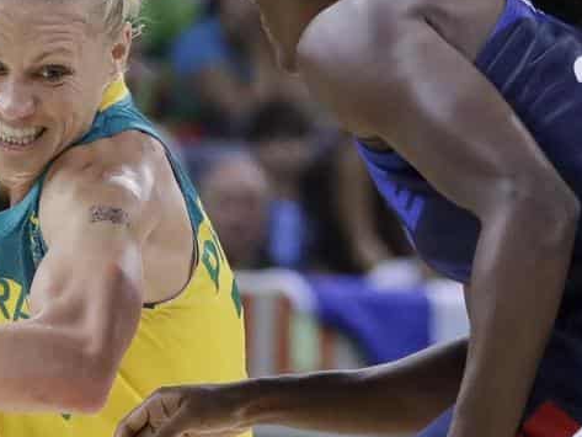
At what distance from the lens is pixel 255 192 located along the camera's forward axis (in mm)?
14566

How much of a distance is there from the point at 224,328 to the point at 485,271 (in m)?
2.44

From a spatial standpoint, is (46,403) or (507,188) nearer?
(507,188)

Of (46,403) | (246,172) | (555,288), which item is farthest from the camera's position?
(246,172)

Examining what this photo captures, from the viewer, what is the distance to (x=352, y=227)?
16.3m

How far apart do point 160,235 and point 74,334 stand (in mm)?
700

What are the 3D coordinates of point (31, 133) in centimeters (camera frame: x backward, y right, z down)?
(-663, -43, -14)

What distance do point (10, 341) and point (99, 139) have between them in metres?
0.85

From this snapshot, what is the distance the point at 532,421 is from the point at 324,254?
10974 millimetres

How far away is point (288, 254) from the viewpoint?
1626 centimetres

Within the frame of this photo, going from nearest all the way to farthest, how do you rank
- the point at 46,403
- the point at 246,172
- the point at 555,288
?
1. the point at 555,288
2. the point at 46,403
3. the point at 246,172

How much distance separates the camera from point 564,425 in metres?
5.26

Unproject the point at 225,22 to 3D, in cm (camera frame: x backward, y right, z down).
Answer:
(-1865, -30, -91)

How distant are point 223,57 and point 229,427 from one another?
1210cm

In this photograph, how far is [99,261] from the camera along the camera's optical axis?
629cm

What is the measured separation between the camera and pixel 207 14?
61.9 feet

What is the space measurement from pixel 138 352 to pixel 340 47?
6.62 ft

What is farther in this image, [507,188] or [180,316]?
[180,316]

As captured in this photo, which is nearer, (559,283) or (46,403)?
(559,283)

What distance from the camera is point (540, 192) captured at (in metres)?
4.80

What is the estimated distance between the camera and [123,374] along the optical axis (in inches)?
276

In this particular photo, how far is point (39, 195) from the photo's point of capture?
671cm

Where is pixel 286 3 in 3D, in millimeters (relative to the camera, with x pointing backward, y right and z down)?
(-5619, -7, -303)
